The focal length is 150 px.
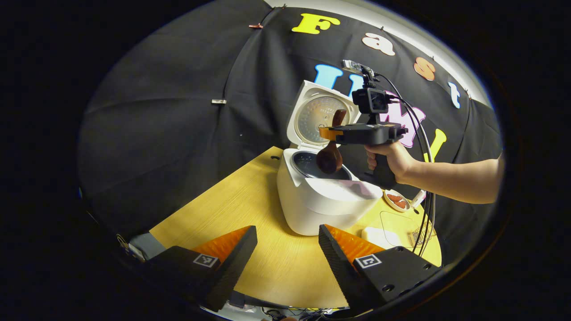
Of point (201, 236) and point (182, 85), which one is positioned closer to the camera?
point (201, 236)

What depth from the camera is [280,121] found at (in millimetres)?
820

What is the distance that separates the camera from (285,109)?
781 mm

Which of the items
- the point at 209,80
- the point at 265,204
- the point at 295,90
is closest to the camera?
the point at 265,204

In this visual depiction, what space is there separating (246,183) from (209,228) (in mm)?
234

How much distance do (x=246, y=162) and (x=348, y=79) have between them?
35.55 inches

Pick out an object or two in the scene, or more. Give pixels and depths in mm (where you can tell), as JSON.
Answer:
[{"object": "little bottle", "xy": [417, 198]}, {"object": "wooden spoon", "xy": [329, 158]}, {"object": "wire chopstick holder", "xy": [419, 235]}, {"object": "white rice cooker", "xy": [321, 198], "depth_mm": 244}, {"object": "wooden table", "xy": [250, 209], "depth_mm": 379}, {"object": "white rice box", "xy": [378, 235], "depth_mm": 349}]

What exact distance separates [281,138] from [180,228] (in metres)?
0.76

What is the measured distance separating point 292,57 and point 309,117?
0.60 m

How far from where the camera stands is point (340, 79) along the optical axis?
0.65 meters

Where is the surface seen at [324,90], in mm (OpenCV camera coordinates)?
(119, -254, 376)

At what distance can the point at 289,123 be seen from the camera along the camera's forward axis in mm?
441

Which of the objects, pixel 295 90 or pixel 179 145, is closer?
pixel 179 145

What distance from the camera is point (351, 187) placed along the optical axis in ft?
0.90

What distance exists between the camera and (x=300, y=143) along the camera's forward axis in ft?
1.65

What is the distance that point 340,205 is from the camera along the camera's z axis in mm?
250

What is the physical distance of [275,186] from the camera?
515mm

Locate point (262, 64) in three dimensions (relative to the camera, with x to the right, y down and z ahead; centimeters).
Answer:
(-14.5, -69.0, 67.6)
